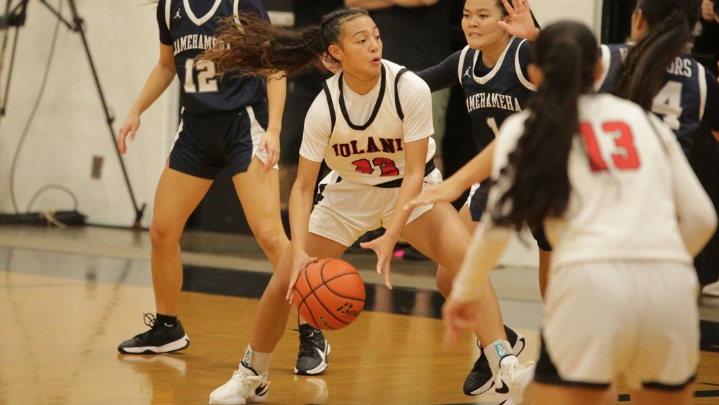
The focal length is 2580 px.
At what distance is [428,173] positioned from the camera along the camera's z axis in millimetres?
10171

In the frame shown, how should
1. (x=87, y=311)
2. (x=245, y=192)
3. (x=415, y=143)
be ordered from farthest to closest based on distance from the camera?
(x=87, y=311)
(x=245, y=192)
(x=415, y=143)

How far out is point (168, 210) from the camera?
444 inches

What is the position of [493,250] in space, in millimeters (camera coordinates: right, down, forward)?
(302, 108, 5834)

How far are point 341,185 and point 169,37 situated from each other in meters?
2.03

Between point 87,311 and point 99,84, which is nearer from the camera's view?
point 87,311

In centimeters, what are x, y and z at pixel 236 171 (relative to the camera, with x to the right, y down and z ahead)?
(-53, -13, 1117)

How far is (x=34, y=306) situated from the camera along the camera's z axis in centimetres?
1385

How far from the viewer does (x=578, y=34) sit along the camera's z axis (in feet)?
19.4

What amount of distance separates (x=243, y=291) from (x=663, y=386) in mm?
9853

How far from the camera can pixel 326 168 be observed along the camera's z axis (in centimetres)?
1944

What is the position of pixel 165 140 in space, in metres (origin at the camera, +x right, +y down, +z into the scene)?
(-1.62, -0.52, 21.59)

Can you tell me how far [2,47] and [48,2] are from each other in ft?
1.85

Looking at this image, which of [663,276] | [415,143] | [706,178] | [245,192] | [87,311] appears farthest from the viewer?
[706,178]

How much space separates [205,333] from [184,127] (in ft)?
4.98

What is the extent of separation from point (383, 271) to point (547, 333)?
9.74 ft

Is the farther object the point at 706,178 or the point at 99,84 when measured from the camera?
the point at 99,84

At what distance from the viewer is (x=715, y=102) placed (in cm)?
833

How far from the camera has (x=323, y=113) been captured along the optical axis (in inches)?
374

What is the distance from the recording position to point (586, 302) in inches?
219

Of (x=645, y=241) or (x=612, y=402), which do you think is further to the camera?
(x=612, y=402)

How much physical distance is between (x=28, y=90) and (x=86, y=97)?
0.88 m

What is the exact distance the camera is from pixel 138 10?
21.7 meters
